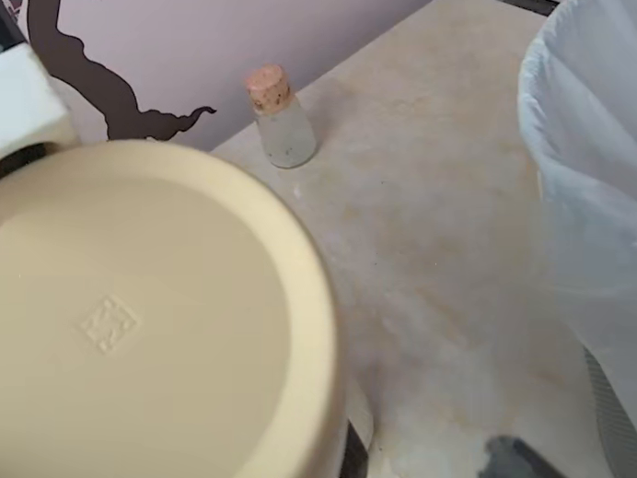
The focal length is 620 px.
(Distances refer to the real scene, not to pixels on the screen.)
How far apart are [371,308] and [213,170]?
0.506 meters

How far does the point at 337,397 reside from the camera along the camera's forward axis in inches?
3.91

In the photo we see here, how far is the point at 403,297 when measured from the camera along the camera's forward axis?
0.617m

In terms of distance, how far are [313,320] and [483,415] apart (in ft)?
1.507

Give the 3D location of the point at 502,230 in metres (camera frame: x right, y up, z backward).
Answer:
(0.162, 0.014, -0.637)

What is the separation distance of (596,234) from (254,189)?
0.178 meters

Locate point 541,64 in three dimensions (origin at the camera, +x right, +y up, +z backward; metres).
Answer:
(0.105, 0.082, -0.324)

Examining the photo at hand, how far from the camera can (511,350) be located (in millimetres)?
563

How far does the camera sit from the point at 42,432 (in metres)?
0.092

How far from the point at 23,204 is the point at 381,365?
0.490m

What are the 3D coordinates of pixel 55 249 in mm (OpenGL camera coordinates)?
(-48, -2, -108)

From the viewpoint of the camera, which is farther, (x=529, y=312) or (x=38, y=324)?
(x=529, y=312)

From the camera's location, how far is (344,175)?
73.4 centimetres

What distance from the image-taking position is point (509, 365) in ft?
1.823

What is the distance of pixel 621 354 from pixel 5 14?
25.2 centimetres

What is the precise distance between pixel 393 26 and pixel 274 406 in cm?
93.1

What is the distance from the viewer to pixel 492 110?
2.420 feet

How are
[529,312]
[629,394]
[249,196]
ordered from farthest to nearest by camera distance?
[529,312] > [629,394] > [249,196]

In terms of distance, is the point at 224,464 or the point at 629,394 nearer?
the point at 224,464

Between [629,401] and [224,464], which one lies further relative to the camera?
[629,401]

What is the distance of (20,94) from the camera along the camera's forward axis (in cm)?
11.3

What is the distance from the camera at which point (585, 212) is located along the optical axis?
0.262 meters

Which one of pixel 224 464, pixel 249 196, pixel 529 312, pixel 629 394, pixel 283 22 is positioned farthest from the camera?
pixel 283 22
